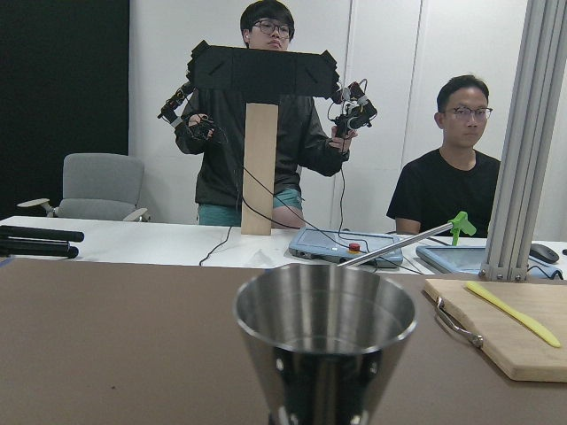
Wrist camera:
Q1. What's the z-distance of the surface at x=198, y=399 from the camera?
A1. Around 34.9cm.

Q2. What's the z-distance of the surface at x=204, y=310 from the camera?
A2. Around 51.4cm.

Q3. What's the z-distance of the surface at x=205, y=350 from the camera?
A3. Around 42.5cm.

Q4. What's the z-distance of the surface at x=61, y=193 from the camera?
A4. Around 229.1cm.

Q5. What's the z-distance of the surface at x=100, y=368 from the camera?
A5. Around 38.1cm.

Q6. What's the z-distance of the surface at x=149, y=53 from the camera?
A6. Around 231.0cm.

